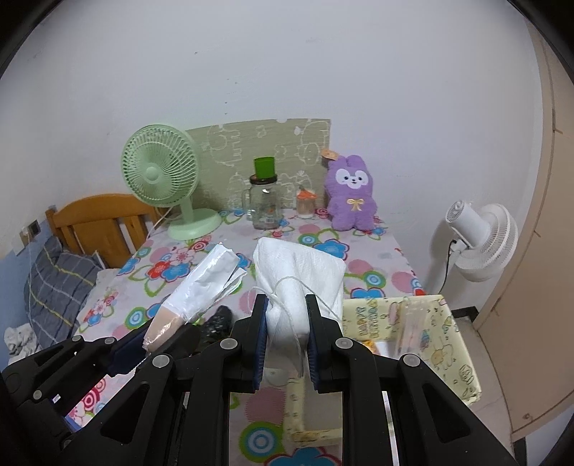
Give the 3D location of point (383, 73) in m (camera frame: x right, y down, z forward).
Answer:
(0.285, -0.498, 0.445)

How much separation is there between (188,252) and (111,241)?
0.604m

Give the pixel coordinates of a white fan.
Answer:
(480, 237)

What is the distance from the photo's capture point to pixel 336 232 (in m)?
0.563

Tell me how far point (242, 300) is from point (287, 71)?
1.945 feet

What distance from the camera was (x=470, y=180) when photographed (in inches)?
22.96

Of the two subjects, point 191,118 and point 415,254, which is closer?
point 191,118

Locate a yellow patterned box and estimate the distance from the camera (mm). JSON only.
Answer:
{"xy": [430, 329], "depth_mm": 231}

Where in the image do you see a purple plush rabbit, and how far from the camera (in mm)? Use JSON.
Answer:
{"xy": [352, 197], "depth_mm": 541}

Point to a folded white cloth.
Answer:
[301, 276]

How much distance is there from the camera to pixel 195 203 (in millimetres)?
709

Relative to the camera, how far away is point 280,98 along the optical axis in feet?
1.706

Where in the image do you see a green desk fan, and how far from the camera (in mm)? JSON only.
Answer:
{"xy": [161, 179], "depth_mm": 430}

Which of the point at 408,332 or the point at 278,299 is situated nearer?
the point at 278,299

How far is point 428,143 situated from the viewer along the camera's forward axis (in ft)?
1.786

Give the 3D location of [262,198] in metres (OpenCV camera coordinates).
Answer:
(-0.056, -0.118, 0.543)

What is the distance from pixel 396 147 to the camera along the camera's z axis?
1.871 feet

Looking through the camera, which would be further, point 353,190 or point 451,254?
point 451,254

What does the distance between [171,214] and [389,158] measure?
0.759m

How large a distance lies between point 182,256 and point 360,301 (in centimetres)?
43.4

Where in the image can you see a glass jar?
[265,208]

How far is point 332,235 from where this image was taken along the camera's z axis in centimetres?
54.9

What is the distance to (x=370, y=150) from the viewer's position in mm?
585
